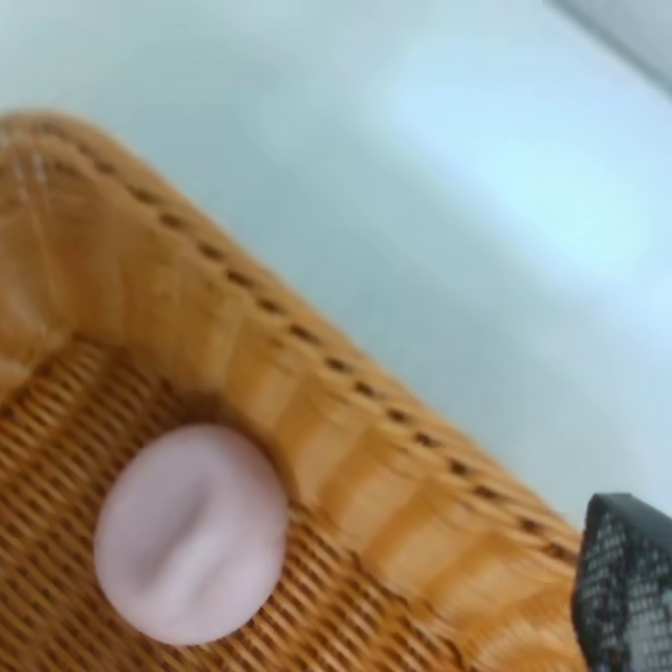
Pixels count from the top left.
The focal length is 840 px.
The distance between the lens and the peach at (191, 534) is 274 millimetres.
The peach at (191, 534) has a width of 71 millimetres.
